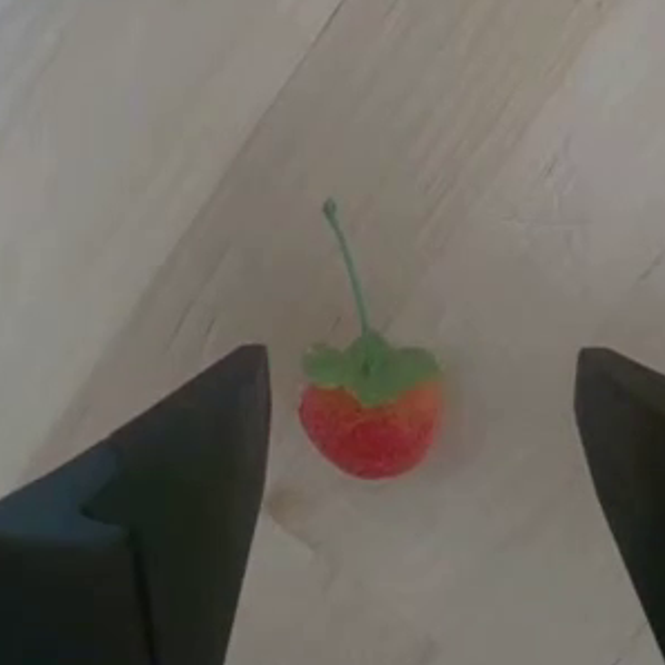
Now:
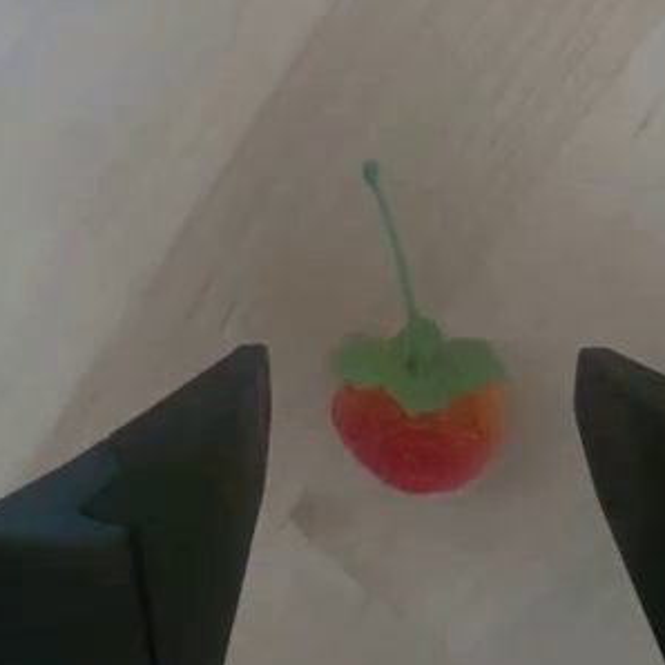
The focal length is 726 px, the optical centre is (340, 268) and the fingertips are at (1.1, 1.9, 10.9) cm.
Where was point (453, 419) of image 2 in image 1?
[401, 413]
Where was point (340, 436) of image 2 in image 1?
[305, 430]
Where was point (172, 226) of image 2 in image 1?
[157, 256]
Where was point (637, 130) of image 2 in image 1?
[542, 177]
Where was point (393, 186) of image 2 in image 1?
[347, 220]
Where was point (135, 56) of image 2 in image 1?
[122, 112]
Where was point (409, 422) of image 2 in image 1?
[364, 417]
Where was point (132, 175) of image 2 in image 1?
[120, 214]
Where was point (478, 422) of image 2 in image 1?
[421, 415]
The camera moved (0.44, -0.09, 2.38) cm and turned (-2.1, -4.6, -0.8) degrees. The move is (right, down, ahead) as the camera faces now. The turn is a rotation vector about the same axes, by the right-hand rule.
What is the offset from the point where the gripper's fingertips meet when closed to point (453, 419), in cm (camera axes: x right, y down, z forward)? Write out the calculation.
In image 1: (401, 413)
Lens distortion: small
With the camera's turn undone = (401, 413) rotated by (2.1, 4.6, 0.8) degrees = (458, 388)
Parallax in y = 388 - 419 = -31 px
Pixels from centre = 388 - 268 = 120 px
Depth = (focal length * move down - pixels from centre * move ahead) / parallax = (726 * (-0.09) - 120 * 2.38) / (-31) = (-65.34 - 285.6) / (-31) = -350.94 / (-31) = 11.3 cm
Right of the camera = (x - centre x) * depth / focal length = (453 - 340) * 11.3 / 726 = 1.8 cm
Down from the camera = (y - centre y) * depth / focal length = (419 - 268) * 11.3 / 726 = 2.4 cm
Offset = (right, down, depth) - fingertips = (1.8, 2.4, 11.3) - (1.1, 1.9, 10.9) = (0.7, 0.5, 0.4) cm
Between the fingers? yes
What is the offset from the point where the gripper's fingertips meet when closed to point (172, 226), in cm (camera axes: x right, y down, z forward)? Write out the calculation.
In image 1: (157, 256)
Lens distortion: small
With the camera's turn undone = (157, 256) rotated by (2.1, 4.6, 0.8) degrees = (218, 228)
Parallax in x = 218 - 172 = 46 px
Pixels from centre = 218 - 340 = -122 px
Depth = (focal length * move right - pixels from centre * move ahead) / parallax = (726 * 0.44 - (-122) * 2.38) / 46 = (319.44 - (-290.36)) / 46 = 609.8 / 46 = 13.3 cm
Right of the camera = (x - centre x) * depth / focal length = (172 - 340) * 13.3 / 726 = -3.1 cm
Down from the camera = (y - centre y) * depth / focal length = (226 - 268) * 13.3 / 726 = -0.8 cm
Offset = (right, down, depth) - fingertips = (-3.1, -0.8, 13.3) - (1.1, 1.9, 10.9) = (-4.2, -2.7, 2.4) cm
Between the fingers? no
